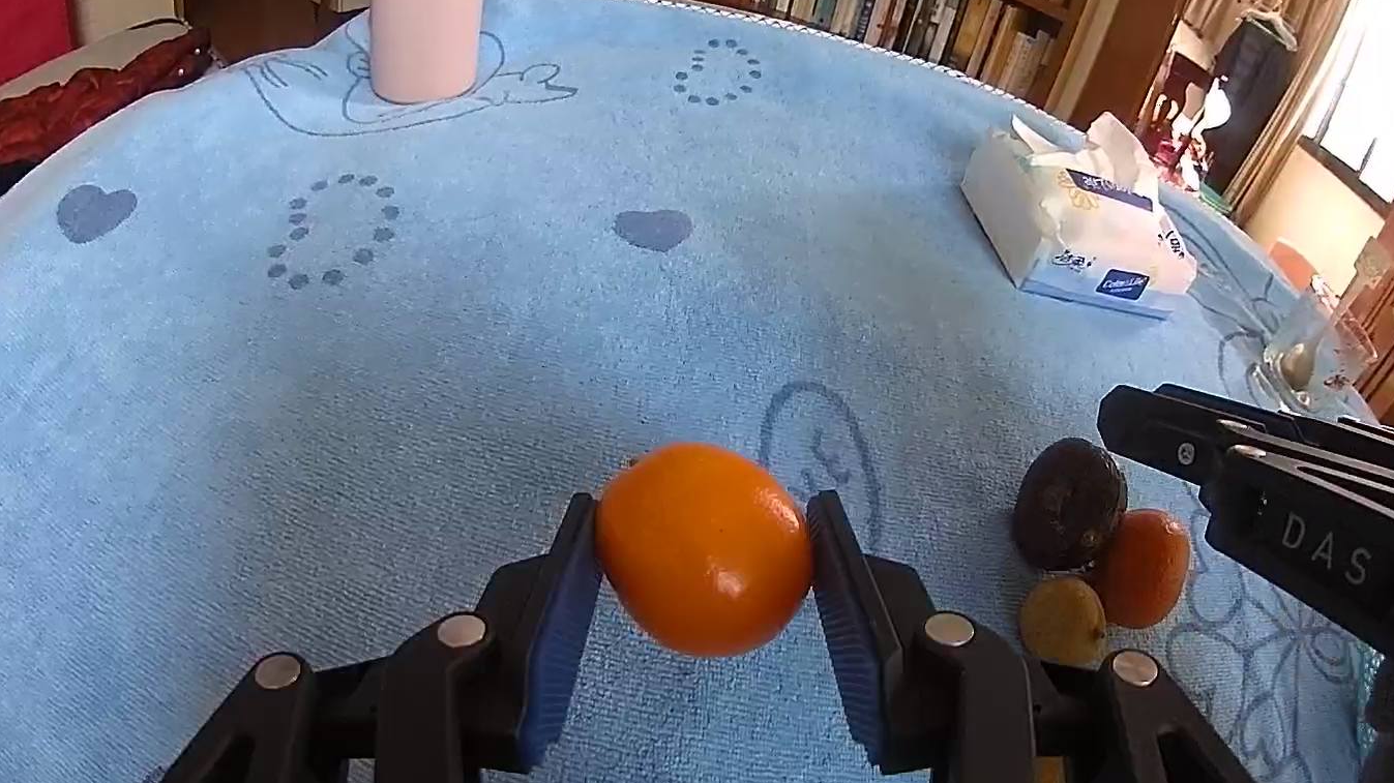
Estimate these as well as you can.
Operator: How much jaw opening does the orange seen at (702, 549) require? I need it in centimeters. Tell me briefly.
Robot: To fit around the orange seen at (702, 549), the fingers should spread 3.6 cm.
Operator: Camera distance of the orange seen at (702, 549)? I need it in centimeters. Tell me briefly.
Robot: In this image, the depth of the orange seen at (702, 549) is roughly 10.0 cm.
